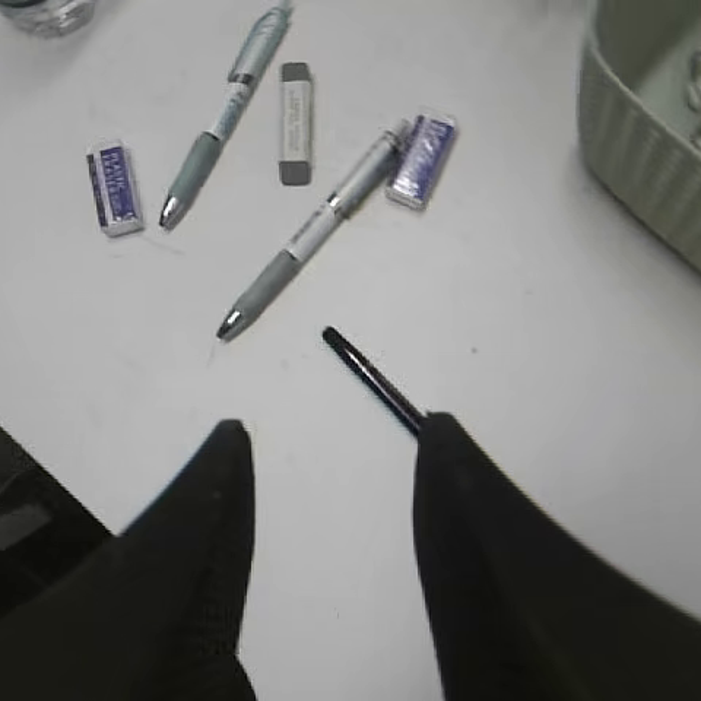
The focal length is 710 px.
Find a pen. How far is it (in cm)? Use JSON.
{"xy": [383, 156], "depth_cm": 35.4}
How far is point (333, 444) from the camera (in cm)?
33.3
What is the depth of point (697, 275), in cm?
33.0
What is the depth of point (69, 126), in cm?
38.9
